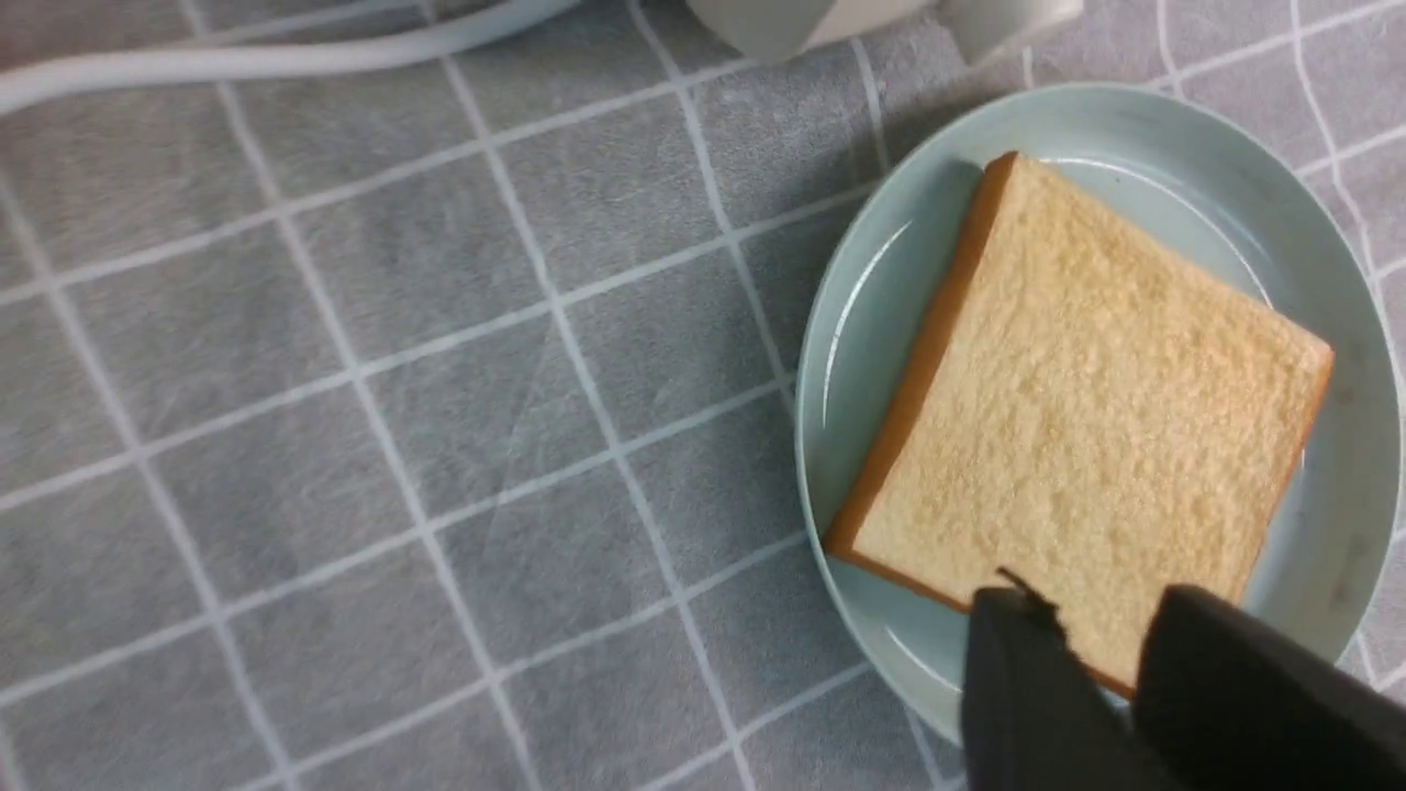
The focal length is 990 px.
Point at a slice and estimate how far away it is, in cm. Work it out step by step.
Pixel: (1089, 408)
Opposite edges: (909, 353), (1274, 512)
Span in pixels = sqrt((1274 - 909)**2 + (512 - 353)**2) = 398 px
Real span ~ 10.8 cm
Distance = focal length * real span / span in pixels = 990 * 10.8 / 398 = 26.9 cm
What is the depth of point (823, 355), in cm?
24.2
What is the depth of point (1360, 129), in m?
0.32
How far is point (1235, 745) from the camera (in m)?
0.09
